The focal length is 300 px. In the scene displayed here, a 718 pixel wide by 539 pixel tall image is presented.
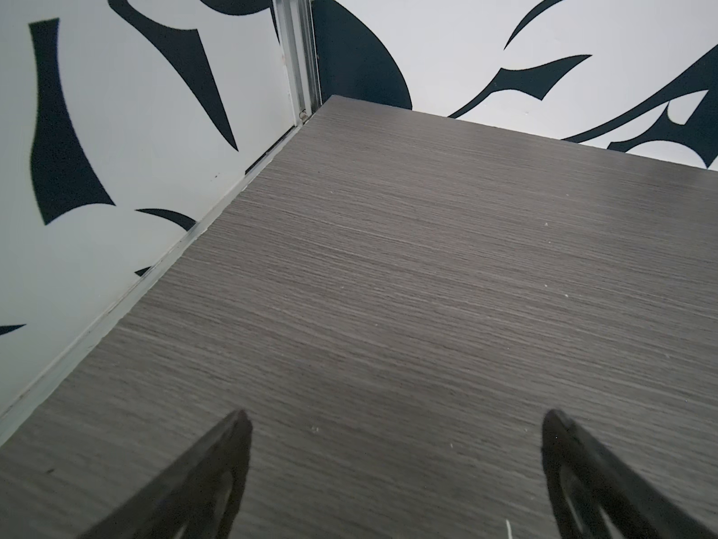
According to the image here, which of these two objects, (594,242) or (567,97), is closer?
(594,242)

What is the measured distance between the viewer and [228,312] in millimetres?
214

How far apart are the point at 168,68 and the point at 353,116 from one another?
7.69 inches

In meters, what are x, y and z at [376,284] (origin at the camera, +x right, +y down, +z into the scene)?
(0.015, 0.010, 0.222)

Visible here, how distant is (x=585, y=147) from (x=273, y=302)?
39.0cm

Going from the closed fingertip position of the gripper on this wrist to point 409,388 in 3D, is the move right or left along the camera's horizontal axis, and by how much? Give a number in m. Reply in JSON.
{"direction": "right", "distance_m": 0.020}

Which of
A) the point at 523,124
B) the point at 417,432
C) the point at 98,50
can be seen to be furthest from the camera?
the point at 523,124

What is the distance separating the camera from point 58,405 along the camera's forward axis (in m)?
0.183

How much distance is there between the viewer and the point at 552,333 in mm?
191

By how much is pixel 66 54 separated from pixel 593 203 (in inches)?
17.03

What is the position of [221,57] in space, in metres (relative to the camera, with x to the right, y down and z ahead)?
(-0.140, -0.205, 0.320)

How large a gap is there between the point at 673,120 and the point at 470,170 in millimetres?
268

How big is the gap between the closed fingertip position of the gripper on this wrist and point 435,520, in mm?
79

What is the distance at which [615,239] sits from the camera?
0.796 feet

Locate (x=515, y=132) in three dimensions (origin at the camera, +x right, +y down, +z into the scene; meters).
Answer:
(0.200, -0.164, 0.358)

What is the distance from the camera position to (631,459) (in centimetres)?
14.6

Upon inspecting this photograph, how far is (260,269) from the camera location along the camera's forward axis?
0.236 meters

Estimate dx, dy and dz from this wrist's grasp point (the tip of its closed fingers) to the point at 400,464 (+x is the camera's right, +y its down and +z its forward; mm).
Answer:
(11, 44, 58)

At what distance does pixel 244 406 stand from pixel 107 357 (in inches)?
3.62

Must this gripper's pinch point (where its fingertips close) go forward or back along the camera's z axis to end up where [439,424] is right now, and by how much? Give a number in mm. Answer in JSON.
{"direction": "forward", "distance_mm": 68}

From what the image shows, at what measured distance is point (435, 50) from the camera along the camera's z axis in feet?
1.210

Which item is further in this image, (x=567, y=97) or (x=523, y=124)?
(x=523, y=124)

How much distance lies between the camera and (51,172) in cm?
22.2

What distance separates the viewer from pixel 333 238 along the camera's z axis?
25.5 cm

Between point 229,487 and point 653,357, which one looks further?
point 653,357

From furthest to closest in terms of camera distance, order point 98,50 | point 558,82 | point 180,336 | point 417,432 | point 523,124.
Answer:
point 523,124 > point 558,82 > point 98,50 > point 180,336 > point 417,432

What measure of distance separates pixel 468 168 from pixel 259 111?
0.263m
